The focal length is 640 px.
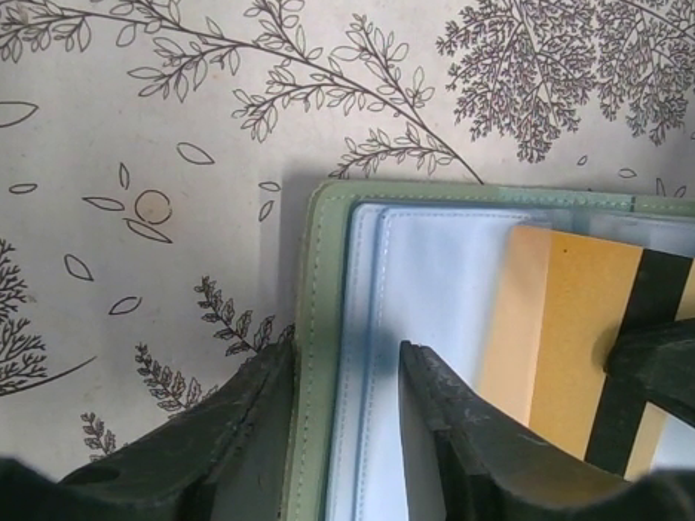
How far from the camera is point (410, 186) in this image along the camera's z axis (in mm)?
158

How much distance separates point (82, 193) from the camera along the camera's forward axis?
0.417 feet

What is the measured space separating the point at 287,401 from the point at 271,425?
24mm

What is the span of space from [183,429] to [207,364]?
0.05 metres

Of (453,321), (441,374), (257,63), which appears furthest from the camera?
(453,321)

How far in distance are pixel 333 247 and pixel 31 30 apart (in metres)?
0.07

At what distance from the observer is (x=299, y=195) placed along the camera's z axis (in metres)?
0.15

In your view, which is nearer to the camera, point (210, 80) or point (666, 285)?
point (210, 80)

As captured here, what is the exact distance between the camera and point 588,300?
168 mm

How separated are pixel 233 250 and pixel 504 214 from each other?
6.8 centimetres

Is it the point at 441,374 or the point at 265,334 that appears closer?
the point at 441,374

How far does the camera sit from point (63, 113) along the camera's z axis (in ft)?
0.41

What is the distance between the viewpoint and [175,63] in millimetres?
131

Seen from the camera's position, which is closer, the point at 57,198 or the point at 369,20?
the point at 57,198

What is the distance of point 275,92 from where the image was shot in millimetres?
141

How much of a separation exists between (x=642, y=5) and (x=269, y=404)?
16.0cm

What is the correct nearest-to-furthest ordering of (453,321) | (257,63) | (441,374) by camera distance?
(441,374)
(257,63)
(453,321)

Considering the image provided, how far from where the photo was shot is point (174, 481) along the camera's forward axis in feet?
0.23

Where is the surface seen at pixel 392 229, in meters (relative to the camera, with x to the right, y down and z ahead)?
(0.011, -0.007, 0.148)

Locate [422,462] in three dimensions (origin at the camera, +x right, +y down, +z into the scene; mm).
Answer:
(12, 32, 100)

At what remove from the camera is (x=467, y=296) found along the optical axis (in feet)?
0.53

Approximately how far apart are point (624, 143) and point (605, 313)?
56 millimetres

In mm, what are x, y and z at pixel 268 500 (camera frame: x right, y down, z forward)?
(-13, 41, 107)
